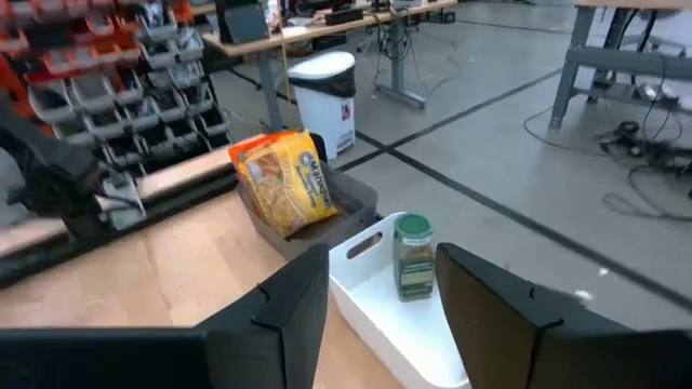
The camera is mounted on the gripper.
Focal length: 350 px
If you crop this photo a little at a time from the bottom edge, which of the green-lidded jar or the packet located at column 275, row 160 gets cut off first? The green-lidded jar.
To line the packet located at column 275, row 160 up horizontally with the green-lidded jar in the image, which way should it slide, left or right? Right.
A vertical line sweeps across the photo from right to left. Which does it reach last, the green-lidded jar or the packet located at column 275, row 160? The packet.
